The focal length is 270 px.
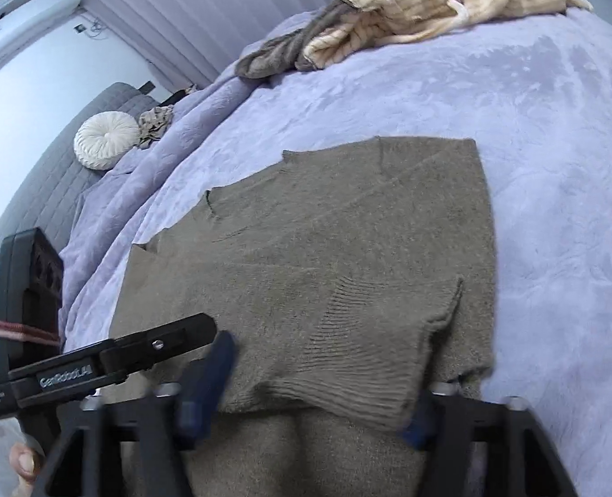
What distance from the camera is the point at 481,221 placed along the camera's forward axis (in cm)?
12.8

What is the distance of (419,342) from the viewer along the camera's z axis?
0.336 feet

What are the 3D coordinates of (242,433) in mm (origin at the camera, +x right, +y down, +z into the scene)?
(-40, 114, 137)

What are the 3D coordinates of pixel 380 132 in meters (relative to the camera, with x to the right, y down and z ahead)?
(0.067, -0.106, 0.227)

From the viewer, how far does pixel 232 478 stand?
0.393ft

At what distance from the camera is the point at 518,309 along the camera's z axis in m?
0.103

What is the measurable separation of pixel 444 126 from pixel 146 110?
5.594 ft

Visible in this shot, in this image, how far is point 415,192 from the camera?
167 mm

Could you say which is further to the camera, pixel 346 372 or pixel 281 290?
pixel 281 290

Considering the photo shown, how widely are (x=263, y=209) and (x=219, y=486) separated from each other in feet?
0.772

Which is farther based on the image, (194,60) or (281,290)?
(194,60)

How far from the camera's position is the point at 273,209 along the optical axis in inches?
9.86

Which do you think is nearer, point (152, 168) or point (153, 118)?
point (152, 168)

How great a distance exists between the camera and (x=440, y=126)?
0.194m

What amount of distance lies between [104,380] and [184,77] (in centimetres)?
232.1

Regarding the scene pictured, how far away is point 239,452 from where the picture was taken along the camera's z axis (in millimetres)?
130

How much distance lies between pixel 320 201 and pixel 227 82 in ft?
1.807

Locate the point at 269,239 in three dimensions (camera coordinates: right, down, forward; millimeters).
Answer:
(-32, -8, 234)

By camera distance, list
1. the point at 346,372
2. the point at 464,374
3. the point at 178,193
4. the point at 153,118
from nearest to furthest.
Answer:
the point at 464,374 → the point at 346,372 → the point at 178,193 → the point at 153,118

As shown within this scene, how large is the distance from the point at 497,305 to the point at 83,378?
202 millimetres

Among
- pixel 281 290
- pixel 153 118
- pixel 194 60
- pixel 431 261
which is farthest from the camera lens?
pixel 194 60

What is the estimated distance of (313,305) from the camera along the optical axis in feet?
0.528

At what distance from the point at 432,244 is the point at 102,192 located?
1.240m
